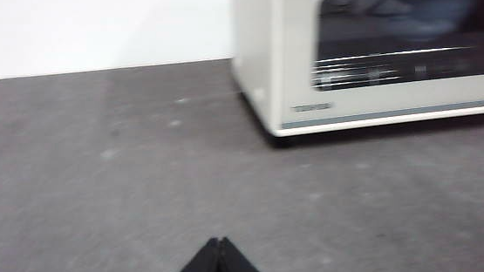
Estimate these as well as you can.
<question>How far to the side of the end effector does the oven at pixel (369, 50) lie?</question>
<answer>14.0 cm to the right.</answer>
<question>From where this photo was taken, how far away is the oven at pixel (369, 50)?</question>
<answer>Approx. 37.3 cm.</answer>
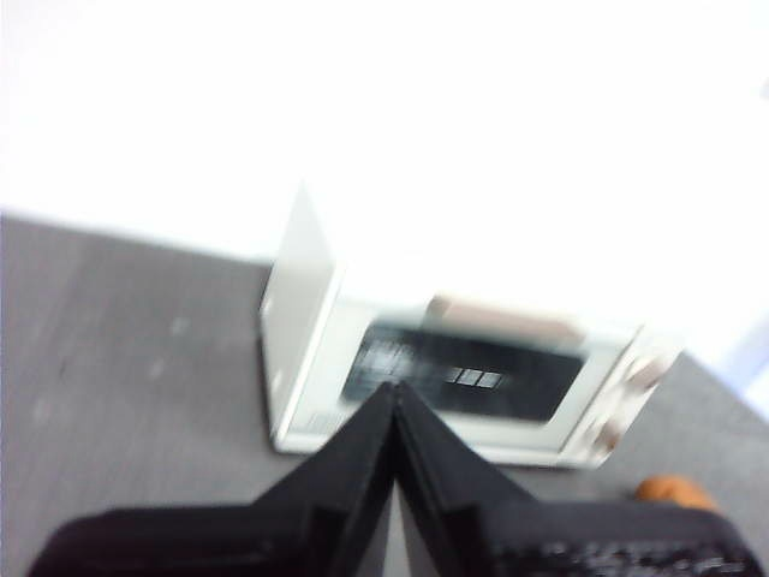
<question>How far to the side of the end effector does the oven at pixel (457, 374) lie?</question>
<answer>5.4 cm to the right.</answer>
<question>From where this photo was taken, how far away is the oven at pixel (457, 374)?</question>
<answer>Approx. 47.0 cm.</answer>
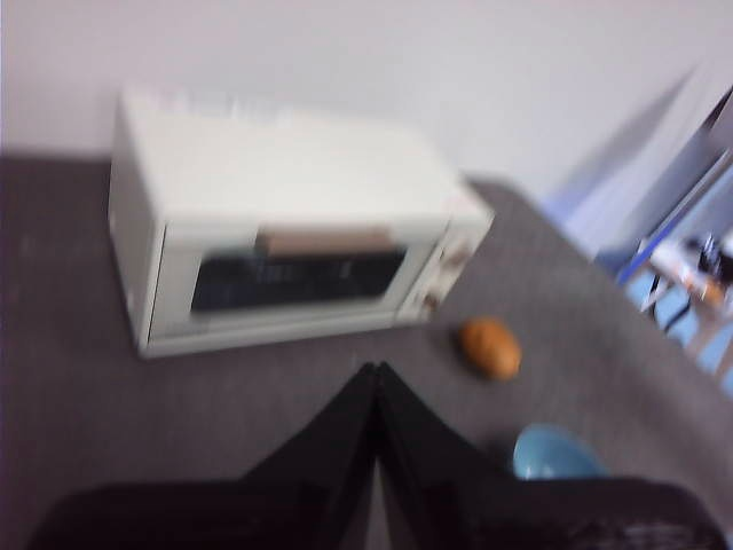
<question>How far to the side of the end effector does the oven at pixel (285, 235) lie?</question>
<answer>7.9 cm to the left.</answer>
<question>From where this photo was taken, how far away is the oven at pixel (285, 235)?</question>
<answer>Approx. 45.2 cm.</answer>
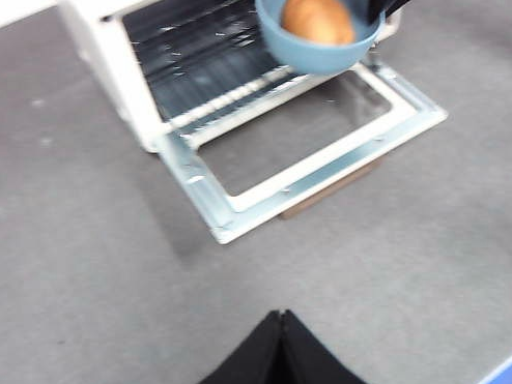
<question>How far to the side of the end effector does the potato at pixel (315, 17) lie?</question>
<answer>3.1 cm to the right.</answer>
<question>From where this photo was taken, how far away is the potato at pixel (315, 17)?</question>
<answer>Approx. 43.5 cm.</answer>
